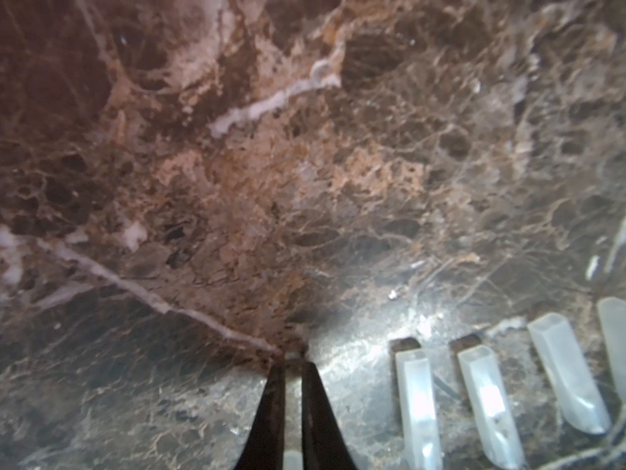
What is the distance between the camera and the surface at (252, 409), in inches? 4.0
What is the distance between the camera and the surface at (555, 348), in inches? 4.0
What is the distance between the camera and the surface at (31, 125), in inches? 2.8
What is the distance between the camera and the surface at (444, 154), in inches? 3.5
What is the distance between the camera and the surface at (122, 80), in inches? 2.9
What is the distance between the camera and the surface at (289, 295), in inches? 3.7
